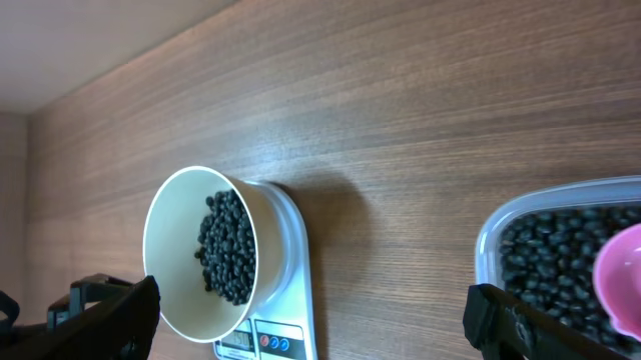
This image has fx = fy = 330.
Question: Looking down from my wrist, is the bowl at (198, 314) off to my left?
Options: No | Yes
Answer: Yes

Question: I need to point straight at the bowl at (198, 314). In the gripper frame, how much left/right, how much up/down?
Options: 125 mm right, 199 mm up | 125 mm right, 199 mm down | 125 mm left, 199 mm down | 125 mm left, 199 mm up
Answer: 125 mm left, 199 mm down

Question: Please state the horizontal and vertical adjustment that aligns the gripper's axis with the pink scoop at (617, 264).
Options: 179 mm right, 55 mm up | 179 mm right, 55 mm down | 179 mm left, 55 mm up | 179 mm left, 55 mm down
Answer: 179 mm right, 55 mm down

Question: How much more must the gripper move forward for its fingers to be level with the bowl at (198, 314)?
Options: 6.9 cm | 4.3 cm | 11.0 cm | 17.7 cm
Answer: 17.7 cm

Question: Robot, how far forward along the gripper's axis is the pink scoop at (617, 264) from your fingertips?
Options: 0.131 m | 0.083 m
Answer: 0.083 m

